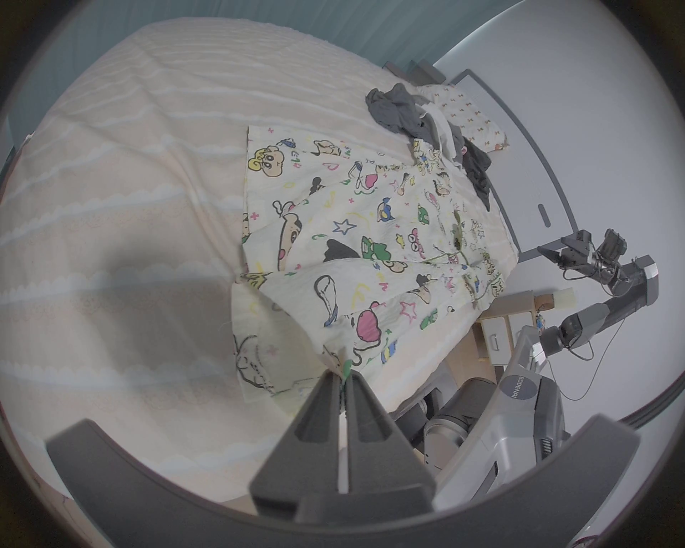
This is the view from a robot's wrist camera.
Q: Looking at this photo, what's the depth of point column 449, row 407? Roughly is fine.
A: Depth: 304 mm.
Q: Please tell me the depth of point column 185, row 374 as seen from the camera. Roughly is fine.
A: Close to 103 mm.
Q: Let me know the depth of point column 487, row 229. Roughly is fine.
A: Looks like 598 mm.
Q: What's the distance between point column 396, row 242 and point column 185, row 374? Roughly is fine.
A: Roughly 262 mm in a straight line.
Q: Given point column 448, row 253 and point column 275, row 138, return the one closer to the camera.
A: Point column 275, row 138, it seems.
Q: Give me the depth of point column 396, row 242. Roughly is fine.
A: 239 mm.
